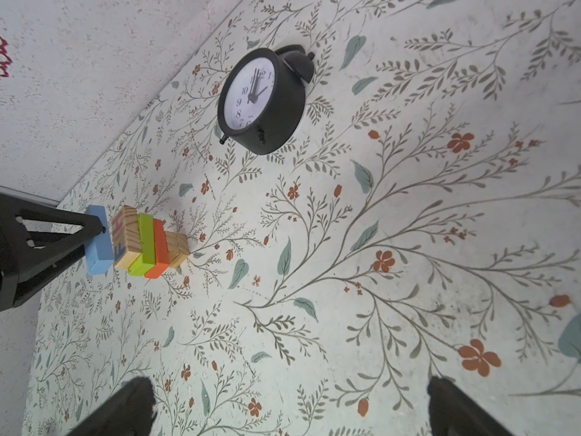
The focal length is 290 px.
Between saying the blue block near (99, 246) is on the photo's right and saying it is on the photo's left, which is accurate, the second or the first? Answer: the second
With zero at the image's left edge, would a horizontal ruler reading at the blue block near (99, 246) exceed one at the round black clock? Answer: no
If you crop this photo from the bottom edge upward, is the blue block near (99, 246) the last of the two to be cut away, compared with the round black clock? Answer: no
